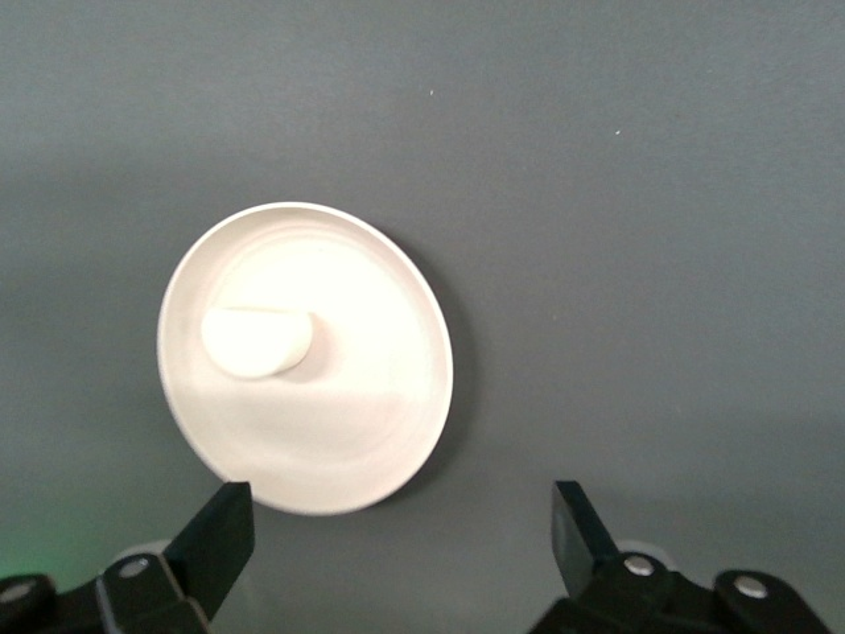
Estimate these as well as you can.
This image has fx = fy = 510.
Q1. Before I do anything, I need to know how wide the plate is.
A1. Around 19.4 centimeters.

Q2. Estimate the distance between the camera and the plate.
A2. Around 33.5 centimeters.

